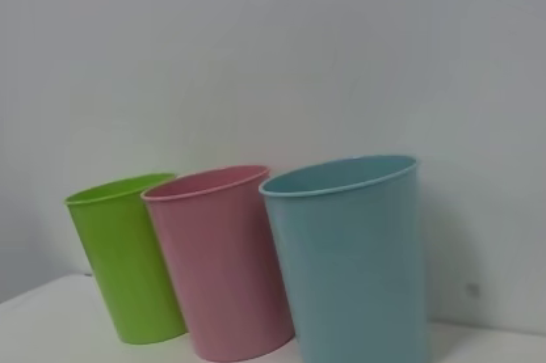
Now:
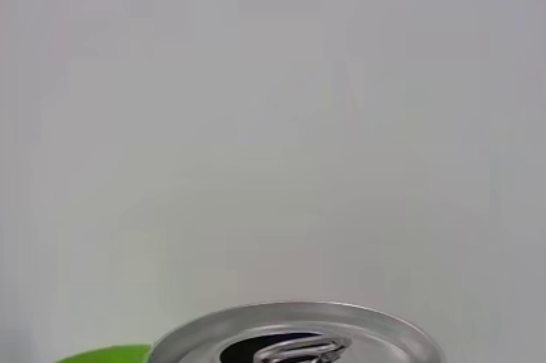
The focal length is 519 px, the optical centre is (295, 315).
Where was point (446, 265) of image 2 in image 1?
[375, 36]
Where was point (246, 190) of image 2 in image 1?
[208, 11]
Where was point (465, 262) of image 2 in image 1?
[388, 29]
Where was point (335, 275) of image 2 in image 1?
[291, 69]
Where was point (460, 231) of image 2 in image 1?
[381, 3]
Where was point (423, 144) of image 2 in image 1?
out of view
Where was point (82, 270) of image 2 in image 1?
[76, 129]
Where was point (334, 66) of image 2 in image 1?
out of view
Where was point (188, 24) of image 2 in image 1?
out of view
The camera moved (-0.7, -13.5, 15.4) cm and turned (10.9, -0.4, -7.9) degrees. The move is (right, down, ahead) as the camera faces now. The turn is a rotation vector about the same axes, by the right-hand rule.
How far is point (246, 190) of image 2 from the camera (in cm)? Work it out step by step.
Same point in image 1: (208, 11)
Lens distortion: too large to triangulate
Depth by eye ≈ 57.5 cm
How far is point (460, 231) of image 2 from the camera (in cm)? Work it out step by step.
Same point in image 1: (381, 3)
Lens distortion: too large to triangulate
Depth by eye ≈ 43.6 cm
